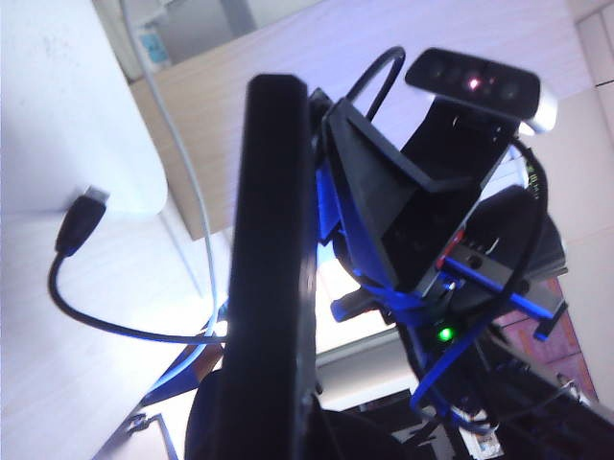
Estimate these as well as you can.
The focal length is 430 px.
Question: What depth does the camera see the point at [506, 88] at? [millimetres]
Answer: 223 mm

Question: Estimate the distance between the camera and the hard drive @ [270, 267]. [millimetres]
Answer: 80 mm

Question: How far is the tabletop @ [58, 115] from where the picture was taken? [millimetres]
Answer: 267 mm

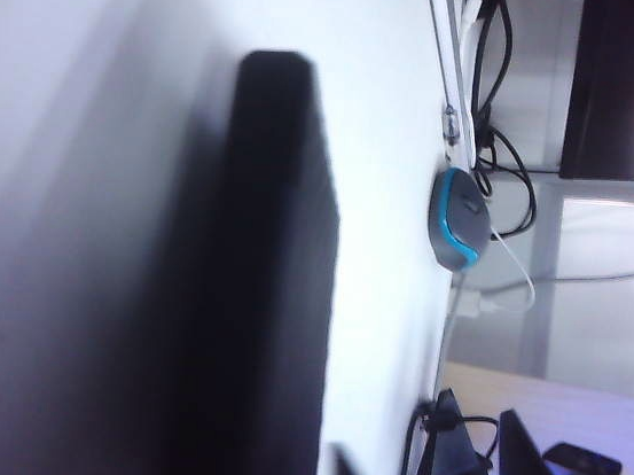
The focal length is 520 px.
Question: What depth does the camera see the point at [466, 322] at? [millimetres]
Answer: 758 mm

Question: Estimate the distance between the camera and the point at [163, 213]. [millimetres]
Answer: 108 mm

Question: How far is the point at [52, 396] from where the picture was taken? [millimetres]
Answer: 83 mm

